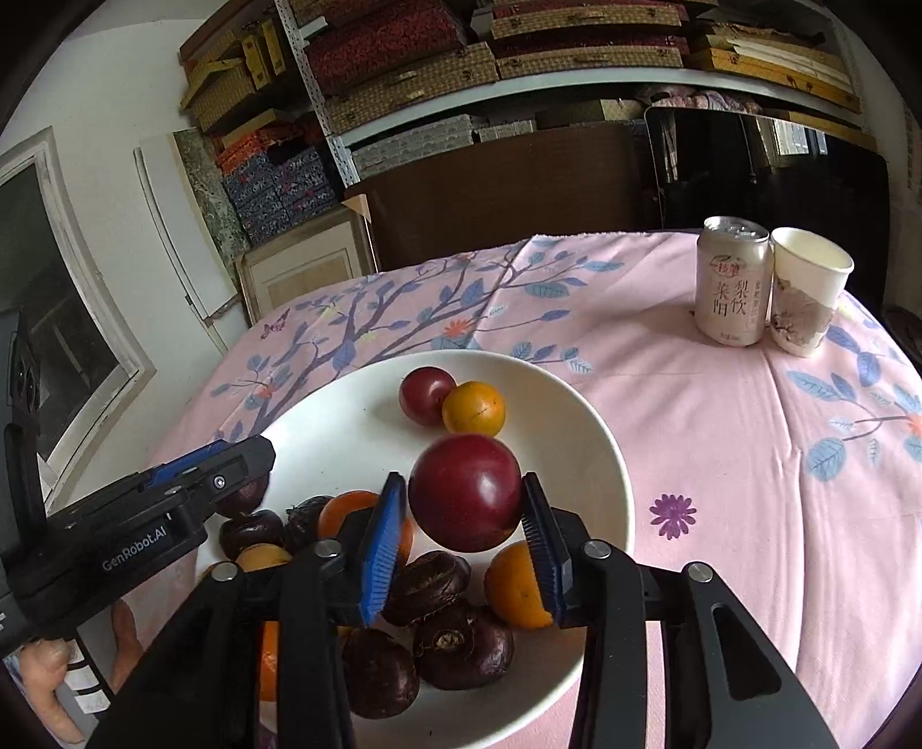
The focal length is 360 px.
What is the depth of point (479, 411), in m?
0.20
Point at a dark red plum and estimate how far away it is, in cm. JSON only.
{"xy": [467, 502], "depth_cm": 10.0}
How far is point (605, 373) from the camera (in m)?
0.24
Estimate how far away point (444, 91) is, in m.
0.72
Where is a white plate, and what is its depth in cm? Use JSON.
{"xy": [582, 421], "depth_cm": 17.6}
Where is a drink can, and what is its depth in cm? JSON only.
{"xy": [729, 283], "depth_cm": 18.8}
